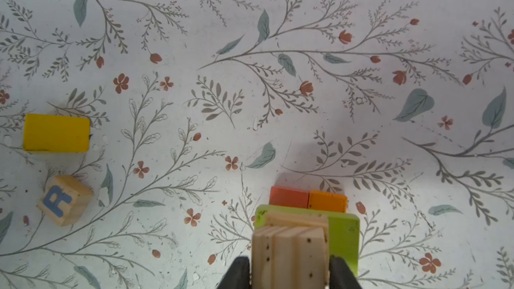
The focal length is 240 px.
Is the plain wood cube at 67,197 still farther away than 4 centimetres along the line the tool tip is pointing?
Yes.
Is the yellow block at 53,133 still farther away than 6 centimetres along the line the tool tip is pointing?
Yes.
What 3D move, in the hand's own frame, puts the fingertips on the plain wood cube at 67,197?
Left by 18.7 centimetres, down by 4.7 centimetres and forward by 9.8 centimetres.
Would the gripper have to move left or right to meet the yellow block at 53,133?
Left.
